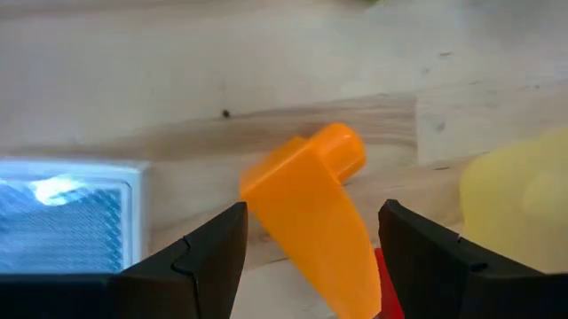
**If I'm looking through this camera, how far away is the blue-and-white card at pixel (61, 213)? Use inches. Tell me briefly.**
About 5.0 in from the camera.

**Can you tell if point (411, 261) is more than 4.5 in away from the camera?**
no

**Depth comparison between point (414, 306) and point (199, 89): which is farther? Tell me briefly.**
Looks like point (199, 89).

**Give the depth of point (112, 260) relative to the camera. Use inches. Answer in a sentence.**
The camera is 5.3 in from point (112, 260).

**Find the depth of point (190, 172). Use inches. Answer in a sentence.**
It's about 5.8 in away.

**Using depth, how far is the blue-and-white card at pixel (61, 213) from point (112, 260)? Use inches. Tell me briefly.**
Roughly 1.2 in in a straight line.

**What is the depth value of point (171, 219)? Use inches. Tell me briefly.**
Depth: 6.0 in.

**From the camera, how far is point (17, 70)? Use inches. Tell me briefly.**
About 5.0 in from the camera.

